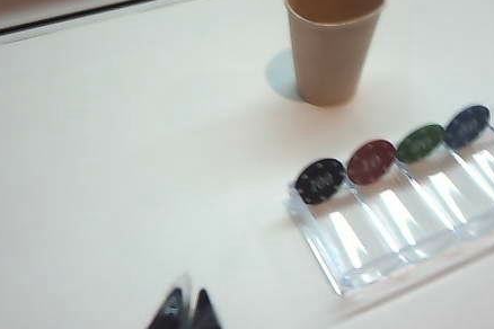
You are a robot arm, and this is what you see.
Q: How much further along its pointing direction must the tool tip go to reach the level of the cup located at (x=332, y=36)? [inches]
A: ~11.0 in.
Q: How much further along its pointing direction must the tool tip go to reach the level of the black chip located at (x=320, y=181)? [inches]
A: ~8.4 in.
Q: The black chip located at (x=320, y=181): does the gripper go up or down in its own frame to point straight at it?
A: Down.
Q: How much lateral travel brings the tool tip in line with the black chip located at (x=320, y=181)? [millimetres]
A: Right: 64 mm.
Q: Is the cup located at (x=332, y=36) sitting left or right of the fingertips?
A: Right.
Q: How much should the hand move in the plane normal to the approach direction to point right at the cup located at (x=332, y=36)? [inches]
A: Right: 2.9 in, then down: 2.2 in.
